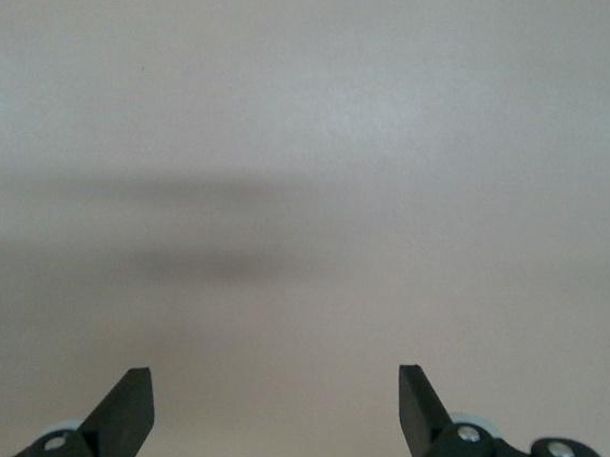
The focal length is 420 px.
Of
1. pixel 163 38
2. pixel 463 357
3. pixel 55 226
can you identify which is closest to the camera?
pixel 163 38

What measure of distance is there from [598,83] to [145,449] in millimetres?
724

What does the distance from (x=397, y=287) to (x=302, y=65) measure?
28.8cm

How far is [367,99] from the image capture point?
18.67 inches

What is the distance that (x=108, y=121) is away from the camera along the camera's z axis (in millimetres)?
472

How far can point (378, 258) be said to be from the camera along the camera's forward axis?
51.5 centimetres

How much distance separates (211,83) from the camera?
1.530 feet

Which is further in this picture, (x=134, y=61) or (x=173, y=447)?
(x=173, y=447)

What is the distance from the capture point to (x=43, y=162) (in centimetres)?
48.0

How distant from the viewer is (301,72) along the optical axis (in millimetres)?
466

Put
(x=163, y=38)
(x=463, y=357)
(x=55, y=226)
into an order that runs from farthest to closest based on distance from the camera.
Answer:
(x=463, y=357)
(x=55, y=226)
(x=163, y=38)

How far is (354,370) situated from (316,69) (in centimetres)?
37.5

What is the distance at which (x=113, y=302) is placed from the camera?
1.703ft

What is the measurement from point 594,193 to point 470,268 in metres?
0.172

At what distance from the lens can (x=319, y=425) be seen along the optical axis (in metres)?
0.562

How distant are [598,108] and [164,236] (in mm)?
533

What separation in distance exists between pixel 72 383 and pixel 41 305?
11.0cm

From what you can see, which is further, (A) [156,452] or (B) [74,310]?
(A) [156,452]

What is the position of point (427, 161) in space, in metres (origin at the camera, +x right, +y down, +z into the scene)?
(0.144, -0.079, 0.491)

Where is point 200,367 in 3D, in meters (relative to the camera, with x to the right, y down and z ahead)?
(-0.133, 0.178, 0.540)

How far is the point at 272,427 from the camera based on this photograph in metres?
0.560

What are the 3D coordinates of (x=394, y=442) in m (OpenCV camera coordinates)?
(0.122, 0.289, 0.570)

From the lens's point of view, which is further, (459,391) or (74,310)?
(459,391)
